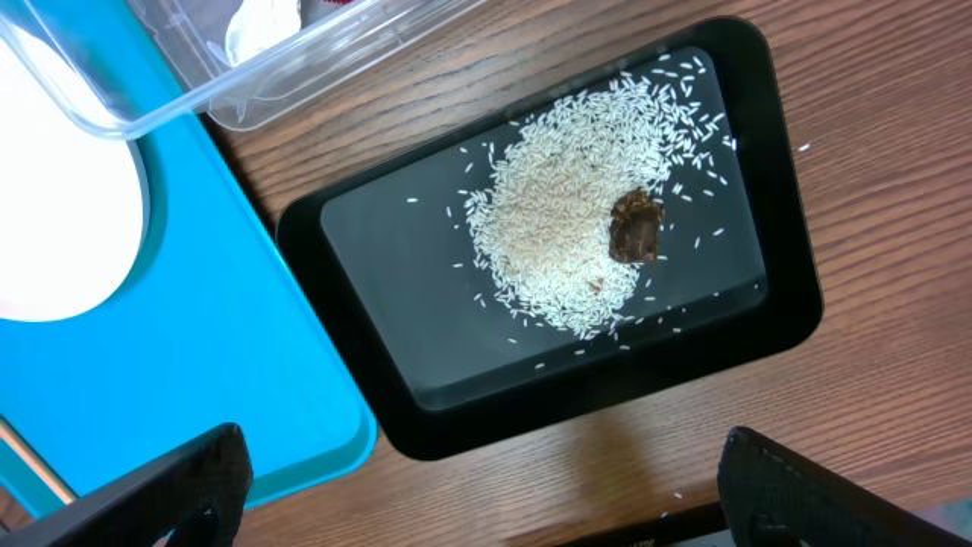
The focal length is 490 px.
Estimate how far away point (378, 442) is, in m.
0.37
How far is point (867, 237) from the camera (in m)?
0.30
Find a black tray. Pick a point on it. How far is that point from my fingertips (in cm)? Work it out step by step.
Where the fingertips would meet: at (480, 452), depth ≈ 9.5 cm
Black tray: at (457, 388), depth ≈ 34.9 cm
Ahead = object depth - fingertip depth = 34.9 - 9.5 = 25.4 cm
Right of the fingertips ≈ -1.7 cm
Down from the fingertips ≈ 4.8 cm
Distance = sqrt(ahead^2 + right^2 + down^2) = sqrt(25.4^2 + (-1.7)^2 + 4.8^2) = 25.9 cm
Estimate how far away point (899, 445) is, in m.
0.35
